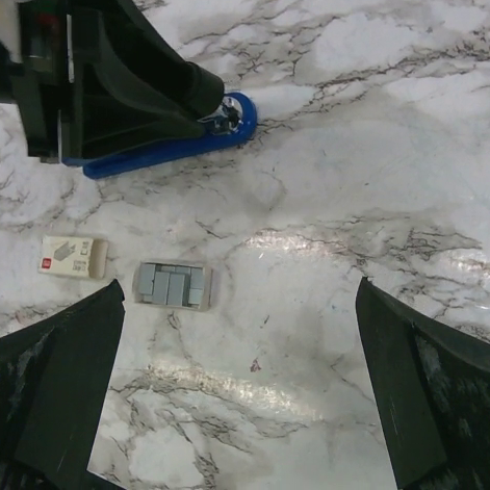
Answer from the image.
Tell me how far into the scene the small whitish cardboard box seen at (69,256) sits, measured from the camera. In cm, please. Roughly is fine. 32 centimeters
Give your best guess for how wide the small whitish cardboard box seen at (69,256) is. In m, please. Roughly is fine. 0.03 meters
